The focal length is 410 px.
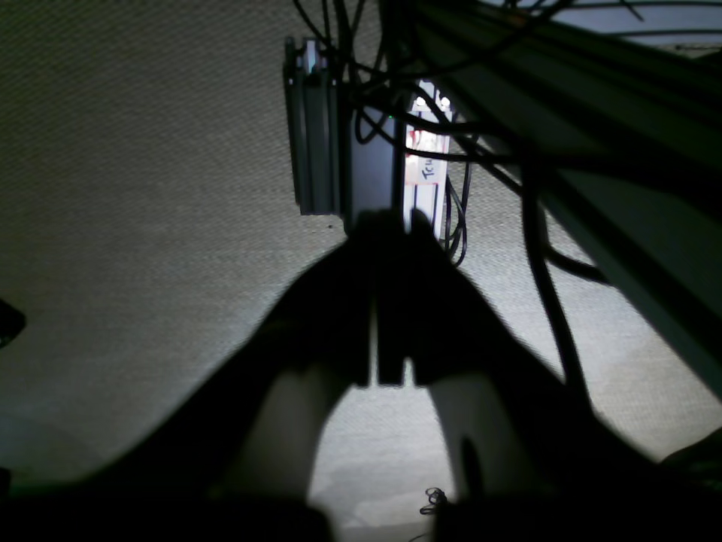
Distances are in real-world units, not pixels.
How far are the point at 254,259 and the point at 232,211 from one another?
0.309 ft

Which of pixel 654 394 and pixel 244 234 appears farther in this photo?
pixel 654 394

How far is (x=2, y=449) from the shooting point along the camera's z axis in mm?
983

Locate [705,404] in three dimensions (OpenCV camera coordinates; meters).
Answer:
(0.924, 0.358, 1.012)

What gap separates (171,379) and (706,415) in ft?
4.475

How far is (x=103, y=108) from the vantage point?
1.844 ft

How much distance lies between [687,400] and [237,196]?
119.1cm

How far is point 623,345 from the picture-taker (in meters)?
0.858

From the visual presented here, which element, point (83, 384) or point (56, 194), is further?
point (83, 384)

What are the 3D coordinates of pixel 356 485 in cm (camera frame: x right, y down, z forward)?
(-1.2, 60.2, 114.4)

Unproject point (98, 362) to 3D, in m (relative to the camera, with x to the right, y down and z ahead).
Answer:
(-0.510, 0.179, 0.835)

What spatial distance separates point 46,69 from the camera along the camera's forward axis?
534mm

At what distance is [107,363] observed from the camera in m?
0.836

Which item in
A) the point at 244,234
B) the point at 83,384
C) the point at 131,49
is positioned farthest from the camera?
the point at 83,384

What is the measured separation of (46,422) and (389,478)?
83.2 centimetres

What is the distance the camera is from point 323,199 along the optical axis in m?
0.619

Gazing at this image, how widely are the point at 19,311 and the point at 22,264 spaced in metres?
0.110

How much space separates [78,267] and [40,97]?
0.268 metres

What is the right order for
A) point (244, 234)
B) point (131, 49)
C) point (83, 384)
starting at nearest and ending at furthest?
point (131, 49)
point (244, 234)
point (83, 384)

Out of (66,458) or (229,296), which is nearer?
(229,296)

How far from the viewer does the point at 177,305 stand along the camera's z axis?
2.492 feet

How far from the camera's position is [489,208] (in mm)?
652

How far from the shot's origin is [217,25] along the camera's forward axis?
0.512 metres
